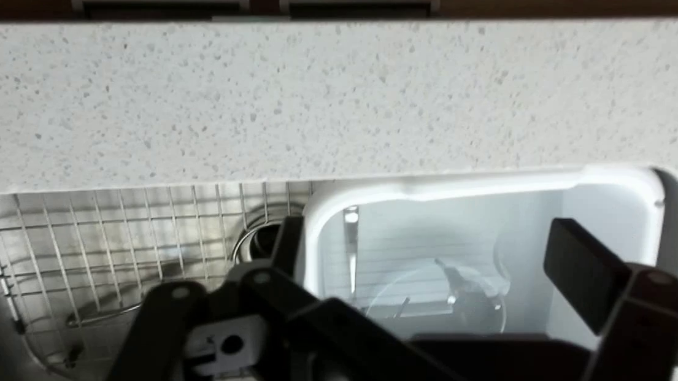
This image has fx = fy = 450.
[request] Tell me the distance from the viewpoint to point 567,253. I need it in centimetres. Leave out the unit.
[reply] 14.5
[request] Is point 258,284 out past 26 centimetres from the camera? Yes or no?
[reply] No
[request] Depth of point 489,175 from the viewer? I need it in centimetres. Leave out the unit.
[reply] 28.7
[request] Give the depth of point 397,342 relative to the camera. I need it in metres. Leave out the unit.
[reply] 0.086
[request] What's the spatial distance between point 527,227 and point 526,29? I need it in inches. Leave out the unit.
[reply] 12.6
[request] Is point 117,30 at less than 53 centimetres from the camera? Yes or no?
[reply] Yes
